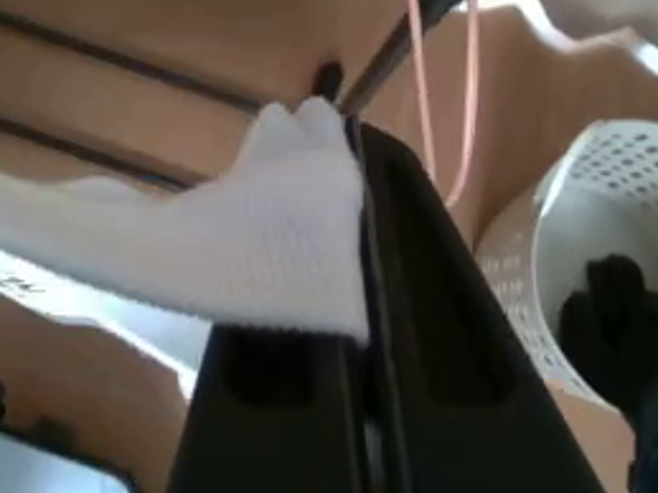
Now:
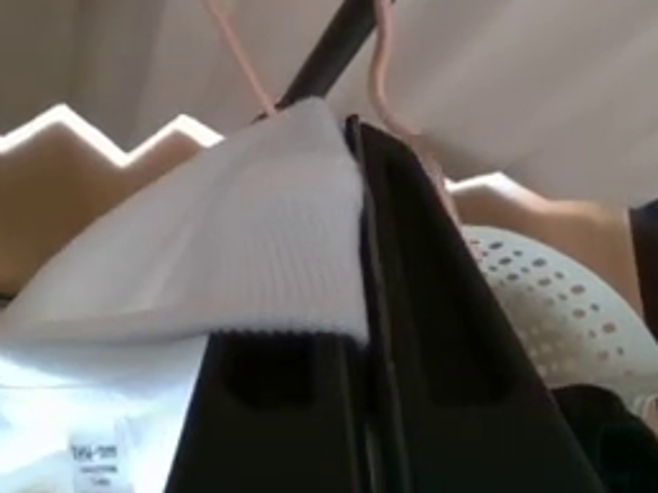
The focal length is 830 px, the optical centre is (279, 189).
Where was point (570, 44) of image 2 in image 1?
out of view
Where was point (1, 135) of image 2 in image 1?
out of view
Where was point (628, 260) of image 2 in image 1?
out of view
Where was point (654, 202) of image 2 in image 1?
out of view
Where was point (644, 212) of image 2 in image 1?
out of view
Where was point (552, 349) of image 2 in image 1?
out of view
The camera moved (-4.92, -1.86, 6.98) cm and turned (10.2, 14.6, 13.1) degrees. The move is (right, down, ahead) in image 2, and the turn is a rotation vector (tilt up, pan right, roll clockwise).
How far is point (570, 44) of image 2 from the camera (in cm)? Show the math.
In image 1: out of view, so can't triangulate
Estimated depth ≈ 107.8 cm
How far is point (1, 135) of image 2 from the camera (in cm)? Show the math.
In image 1: out of view, so can't triangulate
Estimated depth ≈ 130.8 cm
